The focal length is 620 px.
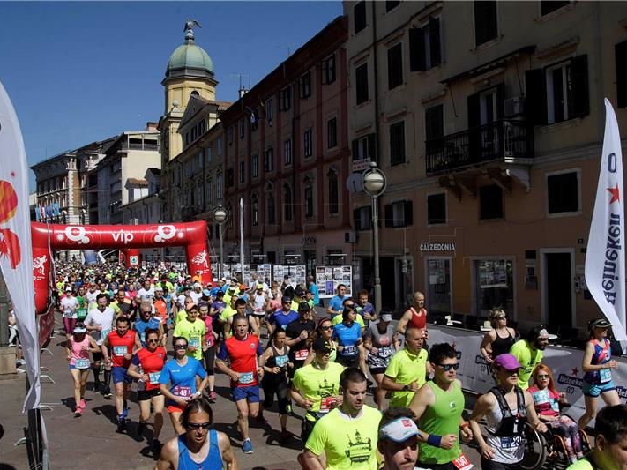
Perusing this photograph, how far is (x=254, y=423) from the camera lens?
973cm

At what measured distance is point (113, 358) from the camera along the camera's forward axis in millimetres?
9873

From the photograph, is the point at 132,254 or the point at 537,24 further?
the point at 132,254

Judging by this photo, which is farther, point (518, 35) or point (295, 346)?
point (518, 35)

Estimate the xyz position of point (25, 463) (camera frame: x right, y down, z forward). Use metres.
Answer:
(-3.78, 3.00, 8.14)

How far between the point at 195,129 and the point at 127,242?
140ft

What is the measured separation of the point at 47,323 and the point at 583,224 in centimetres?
1417

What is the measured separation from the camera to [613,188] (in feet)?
24.9

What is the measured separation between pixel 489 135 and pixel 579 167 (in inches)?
130

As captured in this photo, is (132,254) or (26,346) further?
(132,254)

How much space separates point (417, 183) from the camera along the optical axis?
24.9m

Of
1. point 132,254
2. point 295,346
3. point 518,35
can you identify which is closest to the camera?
point 295,346

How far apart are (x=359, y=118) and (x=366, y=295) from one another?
1791 centimetres

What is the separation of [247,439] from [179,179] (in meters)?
63.7

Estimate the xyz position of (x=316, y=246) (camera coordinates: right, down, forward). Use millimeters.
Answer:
(151, 647, 34845)

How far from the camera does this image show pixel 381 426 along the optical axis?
3803 mm

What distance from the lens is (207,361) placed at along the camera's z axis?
12.6 metres

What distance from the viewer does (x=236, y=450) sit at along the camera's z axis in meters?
8.34

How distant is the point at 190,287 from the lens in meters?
19.2

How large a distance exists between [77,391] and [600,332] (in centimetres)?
827

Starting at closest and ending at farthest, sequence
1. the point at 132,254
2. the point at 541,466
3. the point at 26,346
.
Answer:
the point at 26,346 → the point at 541,466 → the point at 132,254

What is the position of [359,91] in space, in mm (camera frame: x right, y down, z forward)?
(2208, -6917, 29644)

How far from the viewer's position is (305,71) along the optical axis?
3610 centimetres
